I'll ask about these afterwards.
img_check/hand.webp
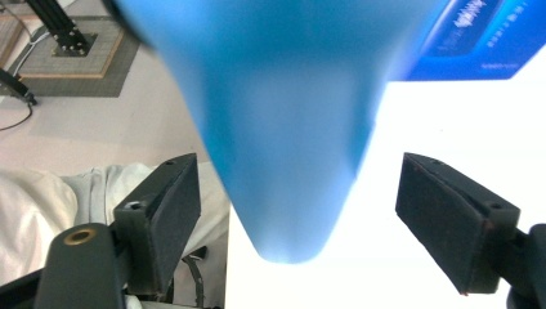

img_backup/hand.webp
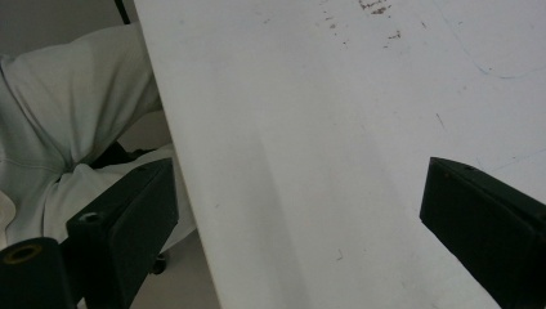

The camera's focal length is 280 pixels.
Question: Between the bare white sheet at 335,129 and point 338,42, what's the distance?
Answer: Looks like 0.09 m.

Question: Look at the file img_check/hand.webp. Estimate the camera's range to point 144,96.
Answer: Point 144,96 sits about 1.29 m away.

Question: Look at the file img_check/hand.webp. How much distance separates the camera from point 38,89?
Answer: Depth: 1.32 m.

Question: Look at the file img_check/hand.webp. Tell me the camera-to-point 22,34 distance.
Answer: Maybe 1.50 m.

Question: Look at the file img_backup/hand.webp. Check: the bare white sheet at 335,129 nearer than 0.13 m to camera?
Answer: No

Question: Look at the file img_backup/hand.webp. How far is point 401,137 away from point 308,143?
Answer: Straight line: 0.09 m.

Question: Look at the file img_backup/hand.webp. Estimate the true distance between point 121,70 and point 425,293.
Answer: 0.47 m or so.

